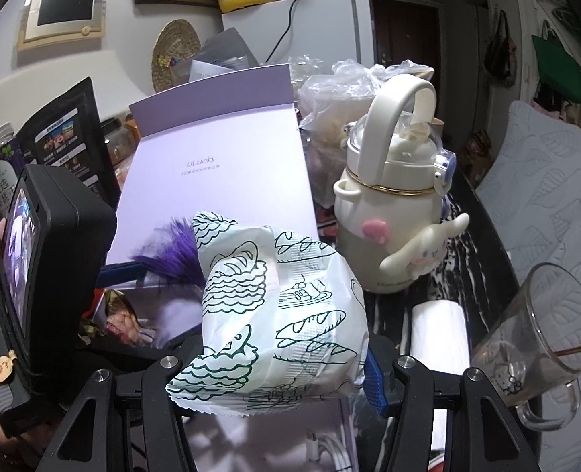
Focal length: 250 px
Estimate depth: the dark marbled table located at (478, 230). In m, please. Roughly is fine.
around 0.29 meters
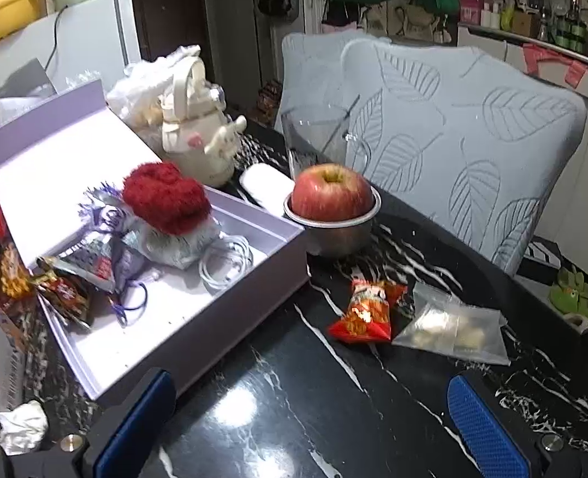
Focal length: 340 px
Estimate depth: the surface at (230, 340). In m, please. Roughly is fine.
around 0.26 meters
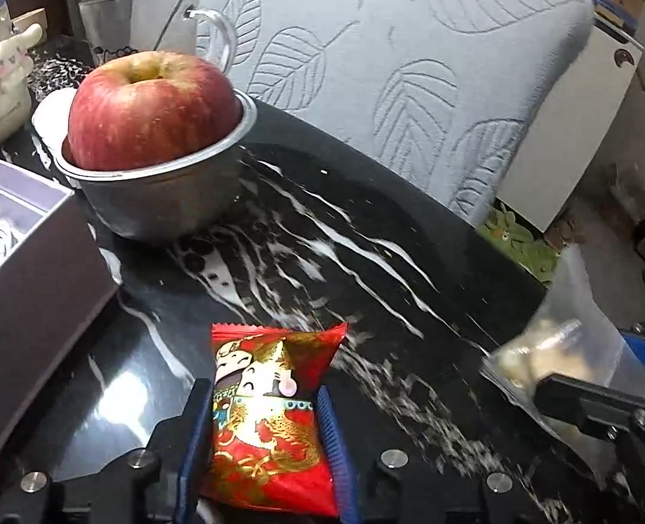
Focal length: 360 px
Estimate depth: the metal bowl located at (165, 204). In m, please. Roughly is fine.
around 0.14 meters
